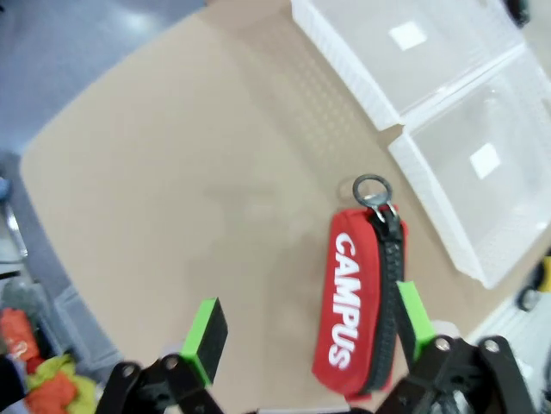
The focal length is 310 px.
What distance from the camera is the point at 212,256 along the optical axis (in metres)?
0.36

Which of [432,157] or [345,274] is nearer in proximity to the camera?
[345,274]

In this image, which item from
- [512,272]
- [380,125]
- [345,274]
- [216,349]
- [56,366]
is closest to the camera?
[216,349]

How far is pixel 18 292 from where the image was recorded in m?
1.08

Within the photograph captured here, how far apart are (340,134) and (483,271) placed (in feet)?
0.82

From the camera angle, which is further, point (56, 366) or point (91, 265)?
point (56, 366)

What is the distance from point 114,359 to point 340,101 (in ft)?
4.74

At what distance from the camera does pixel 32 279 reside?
1.21 meters

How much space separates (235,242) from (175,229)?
7.4cm

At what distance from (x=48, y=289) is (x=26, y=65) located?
1.27 m

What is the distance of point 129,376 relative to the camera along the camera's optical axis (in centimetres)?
8.7

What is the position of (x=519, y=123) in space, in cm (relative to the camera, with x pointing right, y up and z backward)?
(38.6, 14.0, -37.5)

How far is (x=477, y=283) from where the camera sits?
37.6cm

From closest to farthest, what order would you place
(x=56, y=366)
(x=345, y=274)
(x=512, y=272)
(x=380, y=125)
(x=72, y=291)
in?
(x=345, y=274) → (x=380, y=125) → (x=512, y=272) → (x=56, y=366) → (x=72, y=291)

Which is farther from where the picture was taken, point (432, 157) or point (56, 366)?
point (56, 366)

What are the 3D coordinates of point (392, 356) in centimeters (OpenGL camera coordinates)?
(11.3, -14.2, -27.0)

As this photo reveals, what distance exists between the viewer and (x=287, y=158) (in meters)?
0.36

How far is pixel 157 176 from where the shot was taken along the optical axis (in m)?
0.36

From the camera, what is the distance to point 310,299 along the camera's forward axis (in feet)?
1.20

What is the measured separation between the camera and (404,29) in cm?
36.6

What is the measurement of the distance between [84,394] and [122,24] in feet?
5.81

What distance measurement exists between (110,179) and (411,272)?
0.40 metres

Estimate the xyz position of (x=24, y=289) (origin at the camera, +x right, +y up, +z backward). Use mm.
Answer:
(-1178, -361, -1086)
